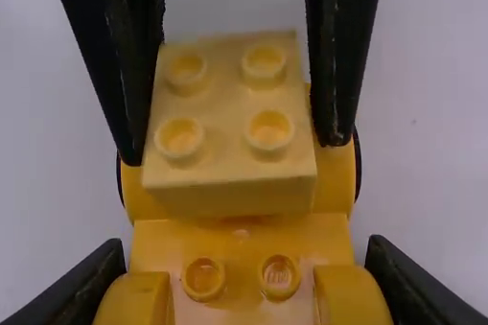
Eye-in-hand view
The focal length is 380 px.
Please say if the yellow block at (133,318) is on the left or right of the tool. left
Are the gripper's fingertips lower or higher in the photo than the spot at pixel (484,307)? higher
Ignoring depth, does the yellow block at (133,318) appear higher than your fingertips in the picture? no
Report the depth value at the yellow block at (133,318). 0.068 m
